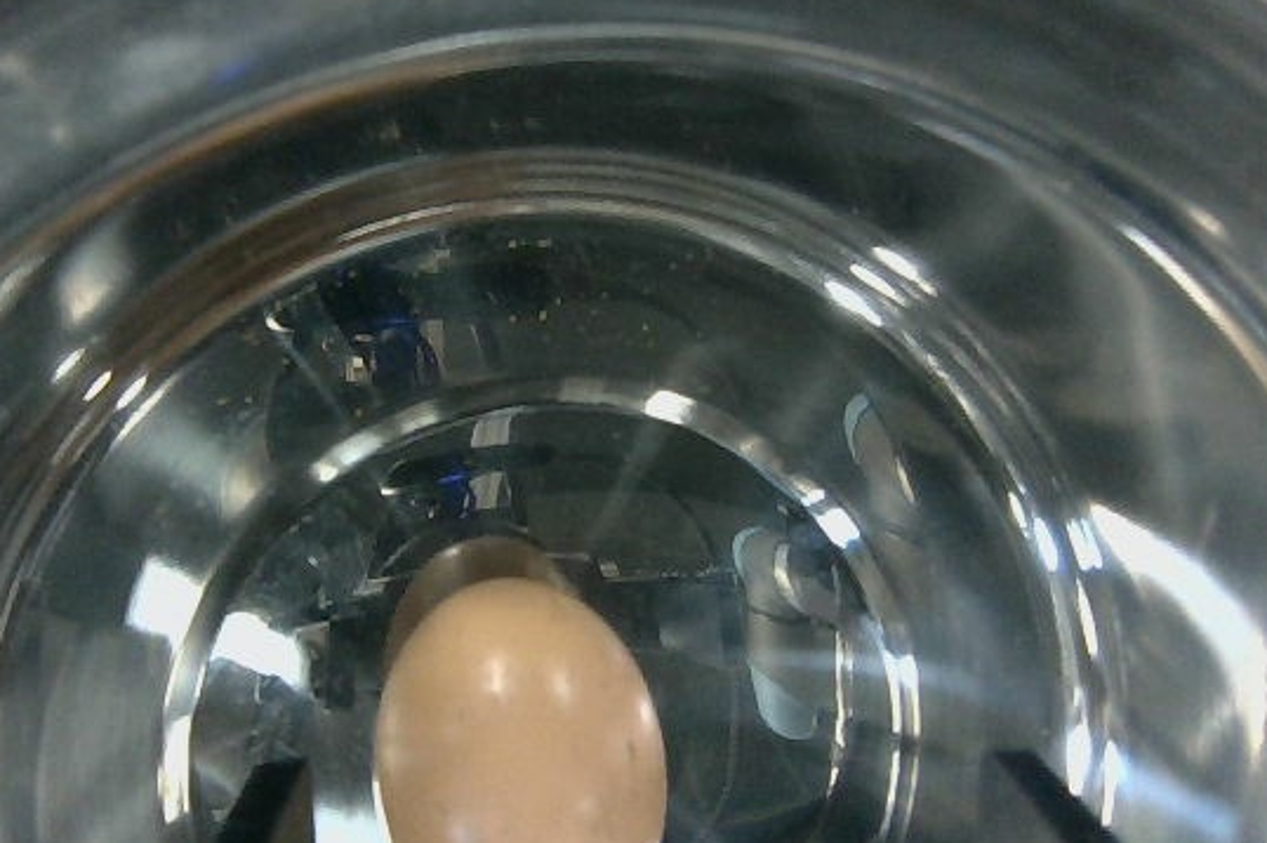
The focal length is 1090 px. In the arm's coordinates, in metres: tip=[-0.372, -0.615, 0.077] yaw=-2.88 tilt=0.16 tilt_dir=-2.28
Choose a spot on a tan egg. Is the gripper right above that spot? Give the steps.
Tan egg: pixel (516, 740)
Spot straight below the gripper: (636, 780)
Offset right in the picture ≈ -0.019 m
Offset up in the picture ≈ 0.009 m
Picture right, in the arm's axes = (cos(yaw), sin(yaw)) = (cos(-2.88), sin(-2.88)) = (-0.966, -0.259)
Picture up, in the arm's axes = (-sin(yaw), cos(yaw)) = (0.259, -0.966)
Move = offset right × picture right + offset up × picture up = -0.019 × (-0.966, -0.259) + 0.009 × (0.259, -0.966) = (0.021, -0.004) m
New position = tip + move = (-0.372, -0.615) + (0.021, -0.004) = (-0.351, -0.619) m
Length of the move = √(0.021² + (-0.004)²) = 0.021 m
Lined up (within 0.02 m)? 0.021 ≥ 0.02, so no
